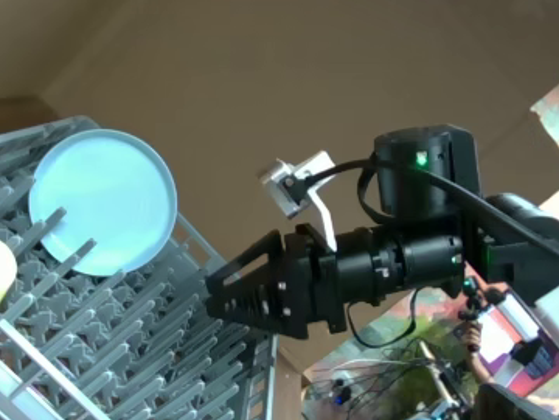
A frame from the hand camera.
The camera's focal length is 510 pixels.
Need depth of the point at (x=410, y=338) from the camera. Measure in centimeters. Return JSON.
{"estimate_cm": 261.5}

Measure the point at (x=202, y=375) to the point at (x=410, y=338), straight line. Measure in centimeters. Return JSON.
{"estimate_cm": 209.2}

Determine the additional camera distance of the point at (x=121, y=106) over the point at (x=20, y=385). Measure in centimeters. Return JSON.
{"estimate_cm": 56.9}

